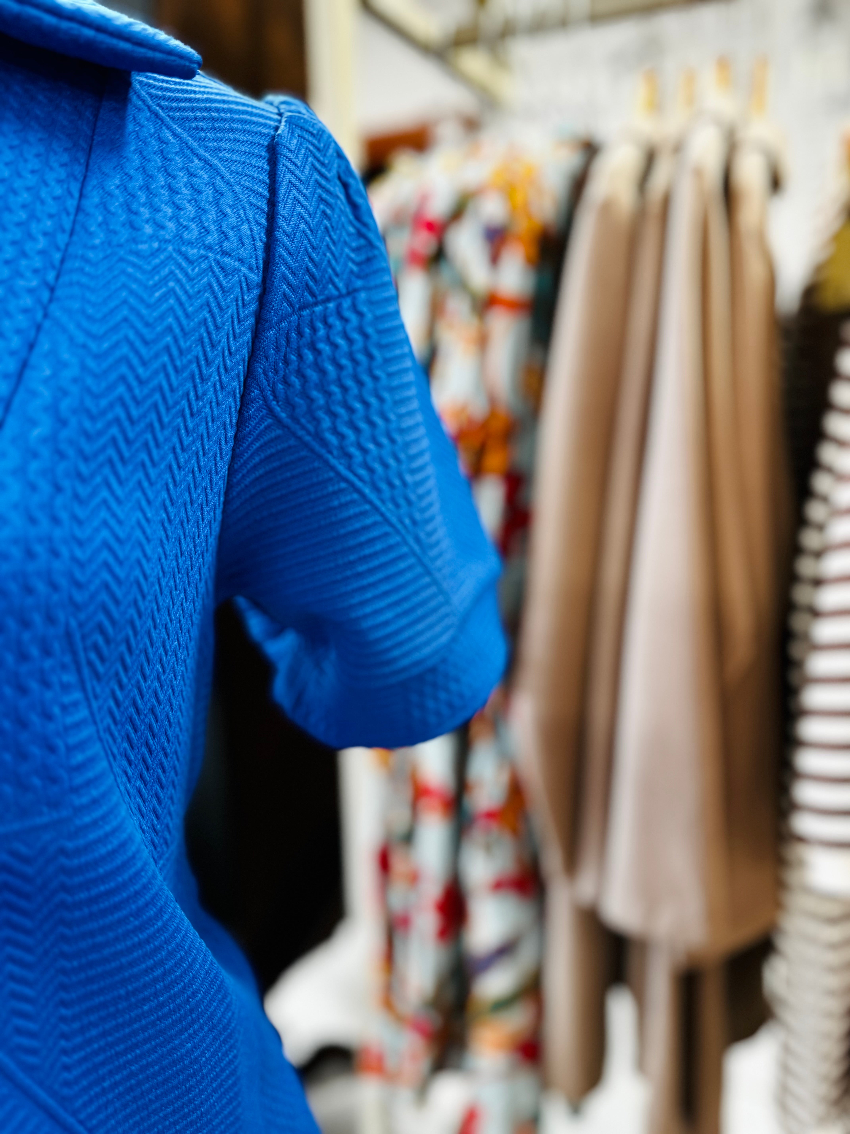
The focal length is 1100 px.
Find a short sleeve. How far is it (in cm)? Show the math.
Location: (349, 485)
Endpoints: (290, 100), (390, 744)
Span in pixels = sqrt((390 - 290)^2 + (744 - 100)^2) = 652 px
Actual span: about 23.0 cm
Distance = focal length * actual span / span in pixels = 1100 * 23.0 / 652 = 38.8 cm
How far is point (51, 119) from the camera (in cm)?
31.8
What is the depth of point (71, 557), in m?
0.302
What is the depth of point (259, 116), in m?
0.358
